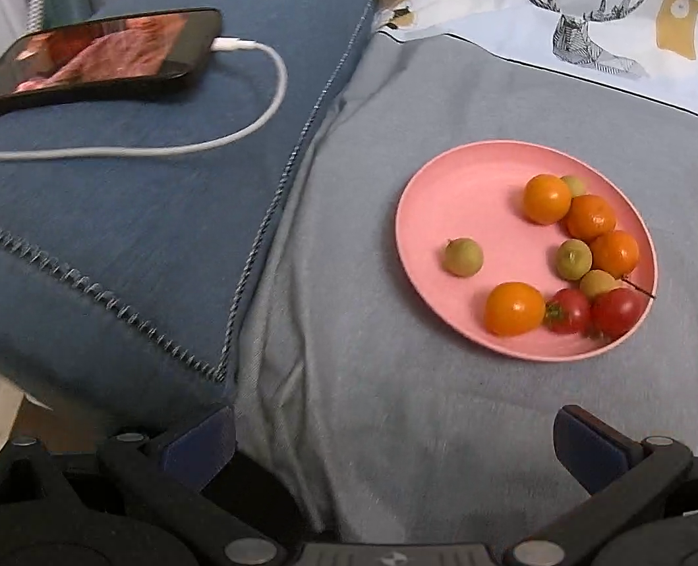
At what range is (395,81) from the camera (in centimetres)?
45.5

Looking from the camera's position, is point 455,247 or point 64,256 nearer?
point 64,256

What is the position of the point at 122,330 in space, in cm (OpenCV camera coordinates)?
(-10.2, 2.1, 20.3)

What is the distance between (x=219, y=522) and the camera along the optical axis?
0.067 meters

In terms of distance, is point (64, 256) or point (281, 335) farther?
point (281, 335)

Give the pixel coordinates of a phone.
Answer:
(101, 52)

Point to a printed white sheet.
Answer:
[642, 29]

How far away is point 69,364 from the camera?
0.607ft

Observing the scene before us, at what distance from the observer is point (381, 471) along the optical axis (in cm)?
27.6

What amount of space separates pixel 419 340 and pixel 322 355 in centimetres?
6.4

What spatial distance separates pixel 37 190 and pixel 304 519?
0.232 metres

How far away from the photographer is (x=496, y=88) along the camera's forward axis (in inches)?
18.21

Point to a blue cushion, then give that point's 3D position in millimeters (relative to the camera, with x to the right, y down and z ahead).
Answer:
[147,193], at (-100, -44, 225)

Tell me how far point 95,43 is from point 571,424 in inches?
12.42

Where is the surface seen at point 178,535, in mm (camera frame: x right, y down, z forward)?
(-27, 38, 65)

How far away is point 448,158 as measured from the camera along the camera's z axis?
380 mm

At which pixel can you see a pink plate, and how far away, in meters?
[451,206], 0.370 meters

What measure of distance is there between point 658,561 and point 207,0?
0.380 m

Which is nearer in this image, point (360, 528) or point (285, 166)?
point (360, 528)

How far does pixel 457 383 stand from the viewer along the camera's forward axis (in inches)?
11.85

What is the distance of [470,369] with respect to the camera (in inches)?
12.00
